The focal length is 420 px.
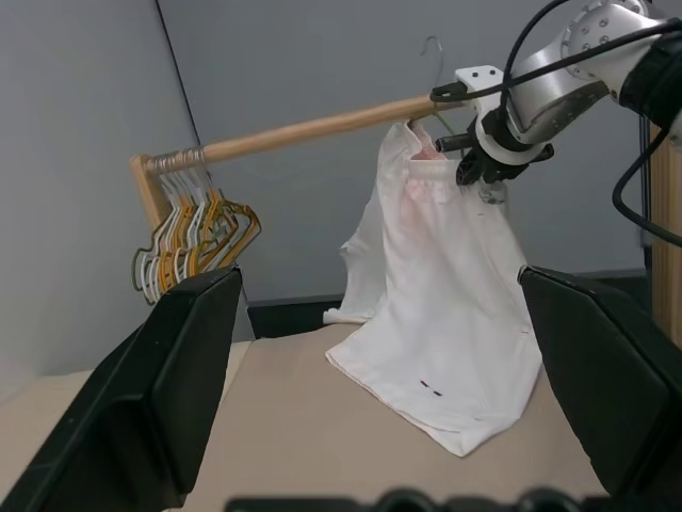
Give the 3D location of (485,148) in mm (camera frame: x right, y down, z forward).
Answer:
(143, -107, 420)

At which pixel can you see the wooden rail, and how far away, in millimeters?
(320, 127), 619 millimeters

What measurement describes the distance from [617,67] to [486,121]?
0.126 metres

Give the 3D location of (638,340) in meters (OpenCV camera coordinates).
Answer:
(0.048, 0.014, 0.067)

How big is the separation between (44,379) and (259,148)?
55.0cm

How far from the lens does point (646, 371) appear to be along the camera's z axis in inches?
2.48

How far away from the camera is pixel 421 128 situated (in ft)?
1.916

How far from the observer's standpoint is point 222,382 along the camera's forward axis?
8.6cm

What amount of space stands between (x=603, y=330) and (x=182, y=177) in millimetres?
658

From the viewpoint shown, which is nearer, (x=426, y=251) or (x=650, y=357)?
(x=650, y=357)

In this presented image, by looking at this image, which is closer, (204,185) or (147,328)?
(147,328)

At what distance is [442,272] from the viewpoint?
571mm

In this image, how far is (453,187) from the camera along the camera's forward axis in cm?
53.0

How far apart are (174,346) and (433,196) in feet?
1.697

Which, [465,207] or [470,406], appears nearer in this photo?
[470,406]

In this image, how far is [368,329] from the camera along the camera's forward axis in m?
0.617

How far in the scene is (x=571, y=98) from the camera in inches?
12.85

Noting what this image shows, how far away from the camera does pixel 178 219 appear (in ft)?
2.071
